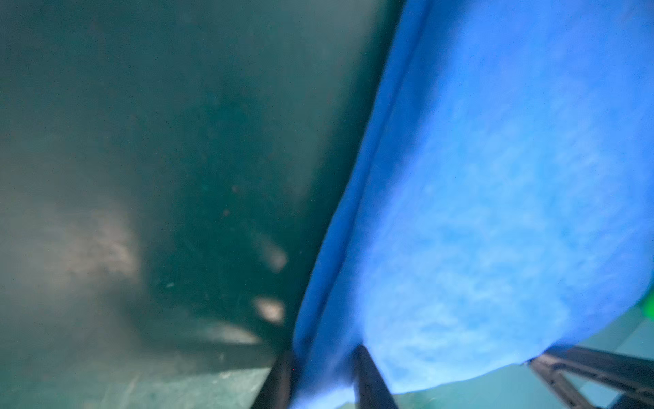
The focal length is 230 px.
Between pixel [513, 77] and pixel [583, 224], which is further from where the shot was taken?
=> pixel [583, 224]
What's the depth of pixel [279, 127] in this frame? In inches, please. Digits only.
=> 2.4
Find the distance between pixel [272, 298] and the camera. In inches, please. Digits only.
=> 3.3
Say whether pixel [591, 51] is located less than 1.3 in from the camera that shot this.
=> Nope.
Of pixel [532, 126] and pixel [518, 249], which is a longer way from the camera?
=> pixel [518, 249]
